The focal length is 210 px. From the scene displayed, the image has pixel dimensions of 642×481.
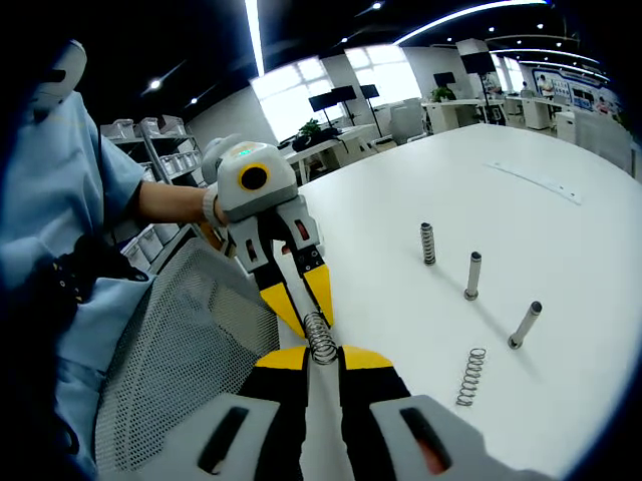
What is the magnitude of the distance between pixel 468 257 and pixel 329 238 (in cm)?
25.3

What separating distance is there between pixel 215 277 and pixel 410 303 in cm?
27.9

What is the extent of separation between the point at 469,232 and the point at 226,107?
507.5 centimetres

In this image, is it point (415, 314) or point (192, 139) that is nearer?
point (415, 314)

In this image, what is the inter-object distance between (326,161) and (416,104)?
1795 mm

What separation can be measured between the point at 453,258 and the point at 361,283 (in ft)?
0.435

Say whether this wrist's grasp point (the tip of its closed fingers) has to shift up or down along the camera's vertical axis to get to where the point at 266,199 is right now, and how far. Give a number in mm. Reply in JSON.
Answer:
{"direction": "up", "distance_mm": 108}

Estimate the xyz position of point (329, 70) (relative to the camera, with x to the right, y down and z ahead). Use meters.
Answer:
(0.098, -3.902, 3.435)

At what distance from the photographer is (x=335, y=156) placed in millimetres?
2729

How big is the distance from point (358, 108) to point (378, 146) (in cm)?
270.6

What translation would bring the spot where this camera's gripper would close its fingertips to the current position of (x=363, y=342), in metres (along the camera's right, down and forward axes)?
(0.037, 0.040, 0.084)

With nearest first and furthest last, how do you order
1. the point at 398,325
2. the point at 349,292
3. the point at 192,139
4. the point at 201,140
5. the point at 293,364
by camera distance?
the point at 293,364 → the point at 398,325 → the point at 349,292 → the point at 192,139 → the point at 201,140

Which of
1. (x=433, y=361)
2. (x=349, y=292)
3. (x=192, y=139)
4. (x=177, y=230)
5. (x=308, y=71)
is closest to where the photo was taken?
(x=433, y=361)

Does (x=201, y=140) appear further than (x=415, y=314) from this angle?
Yes

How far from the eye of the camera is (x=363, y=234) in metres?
0.371

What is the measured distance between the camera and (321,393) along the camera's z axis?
0.176 meters

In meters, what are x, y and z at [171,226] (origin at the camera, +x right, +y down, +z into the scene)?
(-1.442, -0.198, 1.596)

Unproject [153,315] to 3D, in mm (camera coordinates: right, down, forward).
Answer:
(-198, 78, 176)

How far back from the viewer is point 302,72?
11.191 feet

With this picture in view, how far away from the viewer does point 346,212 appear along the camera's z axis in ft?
1.530

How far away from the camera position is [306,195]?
26.78 inches

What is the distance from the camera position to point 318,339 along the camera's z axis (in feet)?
0.426

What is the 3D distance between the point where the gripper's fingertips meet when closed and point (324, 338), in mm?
7

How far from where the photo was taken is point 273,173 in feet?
0.579

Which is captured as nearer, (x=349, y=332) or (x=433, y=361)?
(x=433, y=361)

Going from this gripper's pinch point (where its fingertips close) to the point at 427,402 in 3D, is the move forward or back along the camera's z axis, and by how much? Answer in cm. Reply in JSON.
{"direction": "back", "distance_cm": 7.6}

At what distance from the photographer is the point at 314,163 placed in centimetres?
389.2
